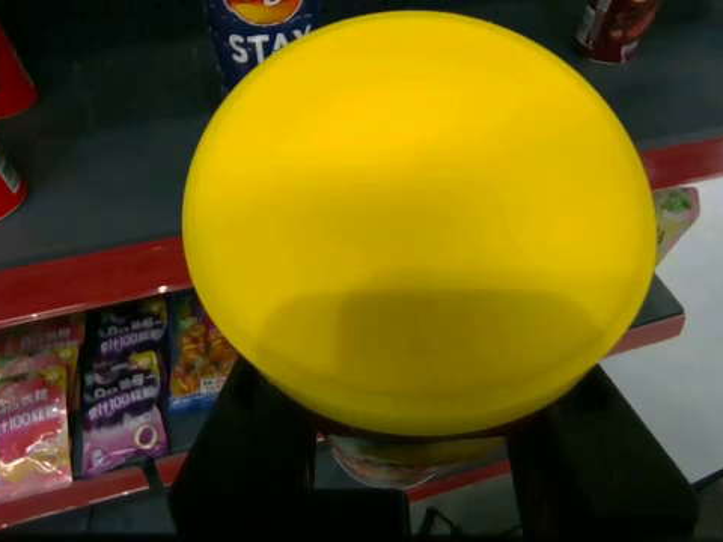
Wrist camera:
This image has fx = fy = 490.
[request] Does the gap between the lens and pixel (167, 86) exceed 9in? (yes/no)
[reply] yes
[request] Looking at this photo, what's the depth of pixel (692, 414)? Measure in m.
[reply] 1.262m
